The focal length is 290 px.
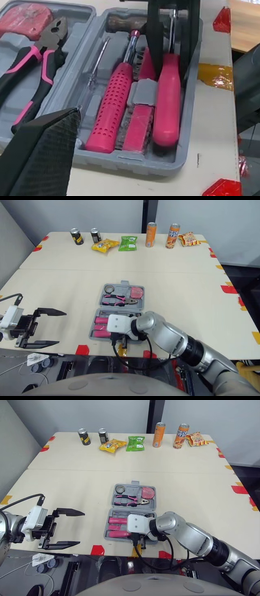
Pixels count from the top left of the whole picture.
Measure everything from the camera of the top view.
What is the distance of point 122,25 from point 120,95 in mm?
107

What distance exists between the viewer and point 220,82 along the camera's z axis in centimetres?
30.1

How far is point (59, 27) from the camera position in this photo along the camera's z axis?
33.9 cm

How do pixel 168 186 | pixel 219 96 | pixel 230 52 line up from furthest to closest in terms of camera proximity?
pixel 230 52
pixel 219 96
pixel 168 186

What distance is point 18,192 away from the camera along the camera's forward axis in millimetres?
62

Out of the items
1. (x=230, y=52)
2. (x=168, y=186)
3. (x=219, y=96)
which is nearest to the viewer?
(x=168, y=186)

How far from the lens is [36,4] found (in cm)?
36.8

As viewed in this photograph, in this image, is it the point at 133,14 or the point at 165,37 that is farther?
the point at 133,14

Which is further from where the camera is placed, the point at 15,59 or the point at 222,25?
the point at 222,25

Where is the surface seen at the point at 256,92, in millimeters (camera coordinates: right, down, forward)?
(207, -9, 459)

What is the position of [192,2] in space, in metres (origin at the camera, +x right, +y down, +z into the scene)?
(0.054, -0.082, 0.244)

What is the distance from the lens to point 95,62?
1.015 feet

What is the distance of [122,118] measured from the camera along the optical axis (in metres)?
0.264

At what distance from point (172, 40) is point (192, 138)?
10.0cm

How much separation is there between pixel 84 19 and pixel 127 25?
0.064 metres

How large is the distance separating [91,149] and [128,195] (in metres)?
0.047

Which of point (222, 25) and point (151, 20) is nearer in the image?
point (151, 20)

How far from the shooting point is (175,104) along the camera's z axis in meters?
0.254

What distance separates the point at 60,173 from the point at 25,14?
318 mm

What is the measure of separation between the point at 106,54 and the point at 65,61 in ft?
0.142

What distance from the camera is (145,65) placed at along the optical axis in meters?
0.288

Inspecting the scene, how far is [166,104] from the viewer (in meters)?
0.254

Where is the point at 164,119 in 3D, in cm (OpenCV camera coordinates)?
(2.9, 1.8, 24.4)
